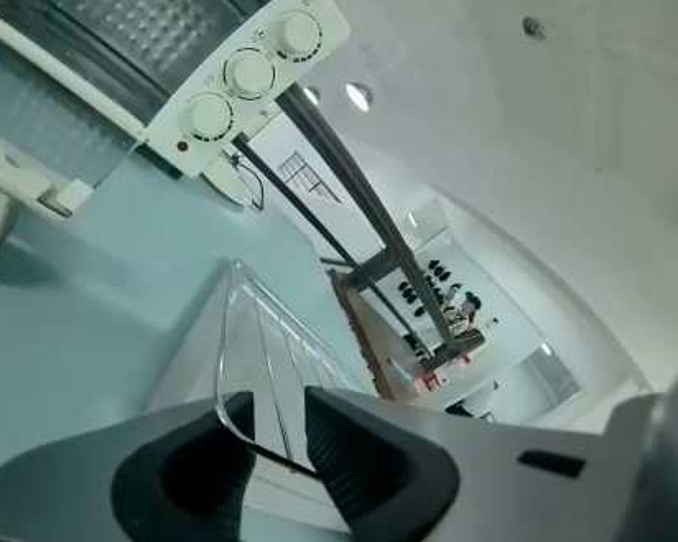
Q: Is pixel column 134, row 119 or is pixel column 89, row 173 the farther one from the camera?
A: It's pixel column 134, row 119.
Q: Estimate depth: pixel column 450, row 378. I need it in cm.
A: 88.1 cm or so.
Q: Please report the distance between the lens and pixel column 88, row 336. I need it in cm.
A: Maybe 8.3 cm.
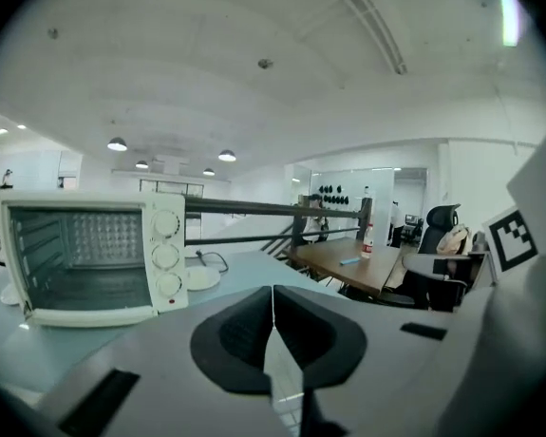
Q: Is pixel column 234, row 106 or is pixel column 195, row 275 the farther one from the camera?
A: It's pixel column 234, row 106.
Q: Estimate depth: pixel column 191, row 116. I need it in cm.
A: 288.7 cm or so.
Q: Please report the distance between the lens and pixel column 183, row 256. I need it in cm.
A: Maybe 25.6 cm.
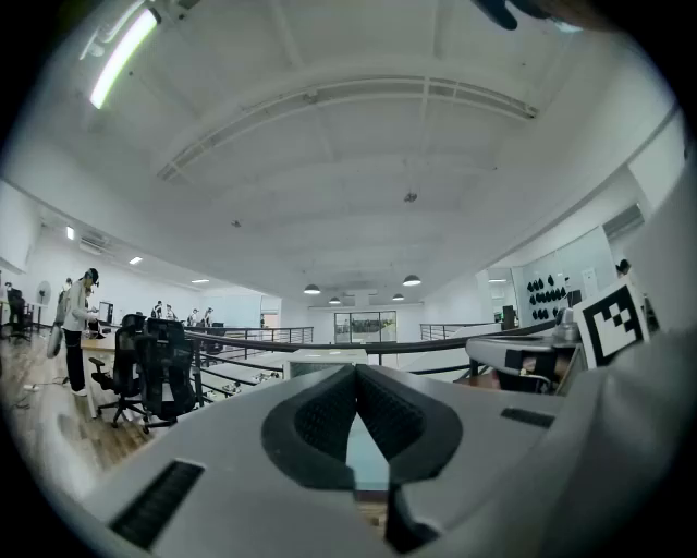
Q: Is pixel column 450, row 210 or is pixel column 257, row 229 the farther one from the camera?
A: It's pixel column 257, row 229.
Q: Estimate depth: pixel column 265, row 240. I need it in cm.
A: 395.1 cm or so.
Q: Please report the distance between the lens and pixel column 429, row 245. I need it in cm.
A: Maybe 420.1 cm.
